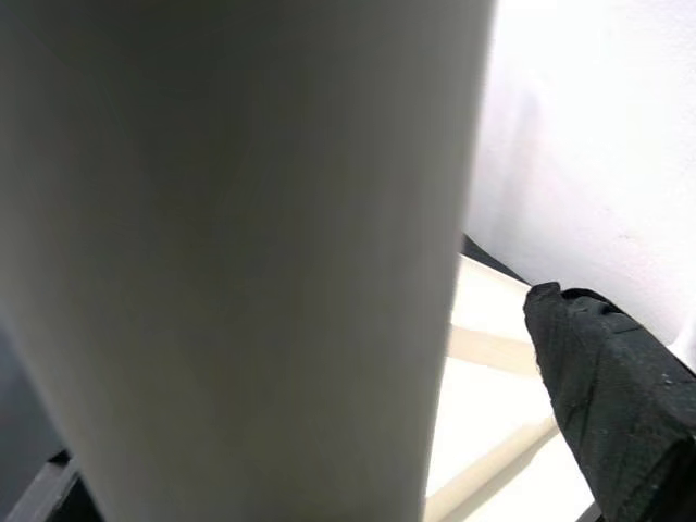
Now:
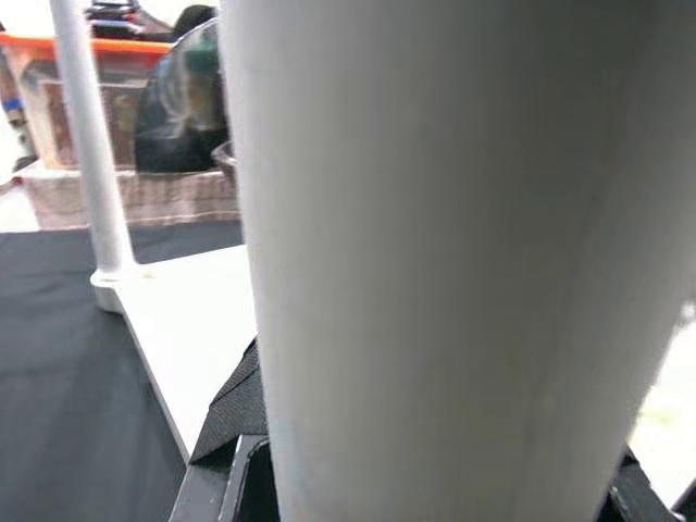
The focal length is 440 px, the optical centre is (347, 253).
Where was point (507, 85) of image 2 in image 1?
out of view
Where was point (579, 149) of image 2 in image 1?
out of view
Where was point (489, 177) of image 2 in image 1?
out of view
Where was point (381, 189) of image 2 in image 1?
out of view
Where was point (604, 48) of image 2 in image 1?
out of view
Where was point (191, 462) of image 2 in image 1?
on the gripper
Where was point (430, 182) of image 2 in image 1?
out of view
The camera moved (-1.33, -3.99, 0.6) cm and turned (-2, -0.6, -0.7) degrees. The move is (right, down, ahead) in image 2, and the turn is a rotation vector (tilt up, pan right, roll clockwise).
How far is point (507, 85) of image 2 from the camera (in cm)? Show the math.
Same point in image 1: out of view, so can't triangulate
Estimated depth ≈ 3.6 cm
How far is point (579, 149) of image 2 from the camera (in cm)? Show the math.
Same point in image 1: out of view, so can't triangulate
Estimated depth ≈ 3.8 cm
